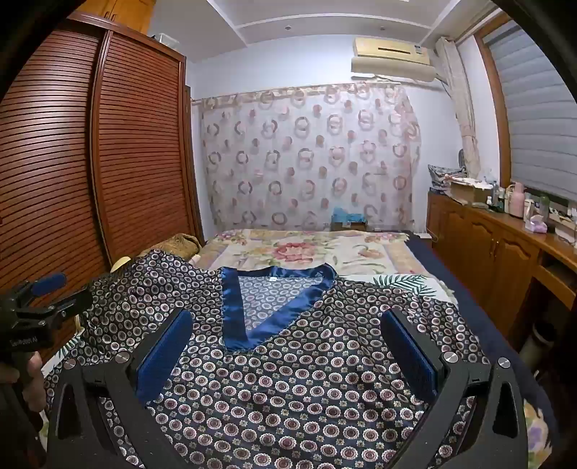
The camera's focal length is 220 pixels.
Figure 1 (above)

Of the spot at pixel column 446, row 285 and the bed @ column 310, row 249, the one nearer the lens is the spot at pixel column 446, row 285.
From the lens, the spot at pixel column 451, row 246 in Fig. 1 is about 5.0 ft away.
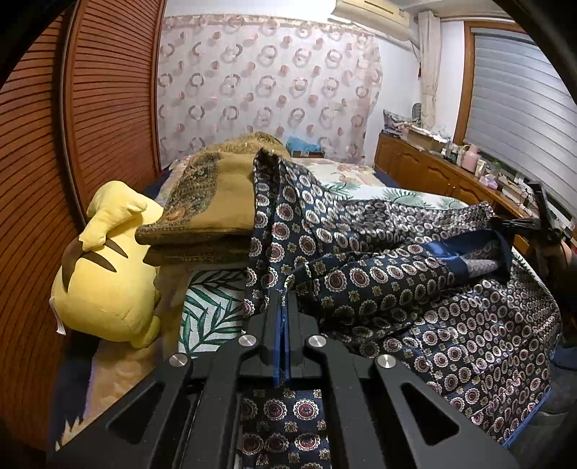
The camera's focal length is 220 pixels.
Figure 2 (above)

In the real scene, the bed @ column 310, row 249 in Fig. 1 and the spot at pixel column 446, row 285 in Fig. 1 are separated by 2.6 ft, point to point.
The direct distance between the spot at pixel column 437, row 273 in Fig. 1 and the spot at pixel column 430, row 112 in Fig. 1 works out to 6.0 ft.
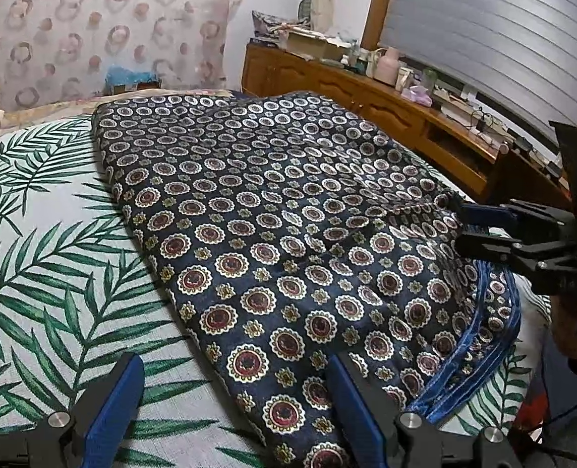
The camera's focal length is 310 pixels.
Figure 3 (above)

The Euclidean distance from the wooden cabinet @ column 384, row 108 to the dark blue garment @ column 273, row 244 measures 5.0 ft.
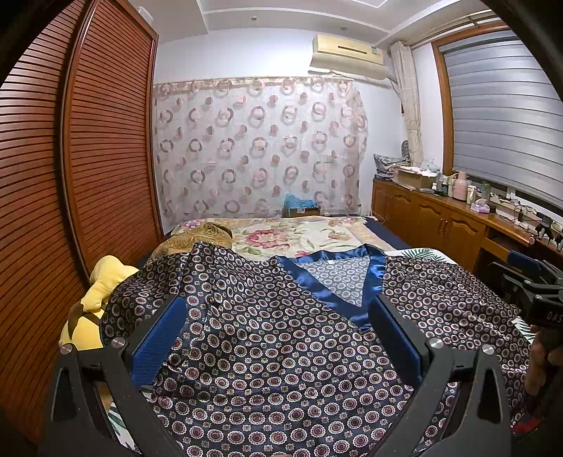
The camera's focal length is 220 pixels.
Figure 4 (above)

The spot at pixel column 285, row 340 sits 0.9 ft from the camera.
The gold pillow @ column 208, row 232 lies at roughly 1.4 ft from the camera.
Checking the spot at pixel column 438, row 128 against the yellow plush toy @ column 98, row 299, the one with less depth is the yellow plush toy @ column 98, row 299.
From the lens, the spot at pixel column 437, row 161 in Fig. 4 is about 5.4 ft away.
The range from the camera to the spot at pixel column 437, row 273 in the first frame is 3.0 ft.
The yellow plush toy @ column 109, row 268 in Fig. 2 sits 1.0 ft from the camera.
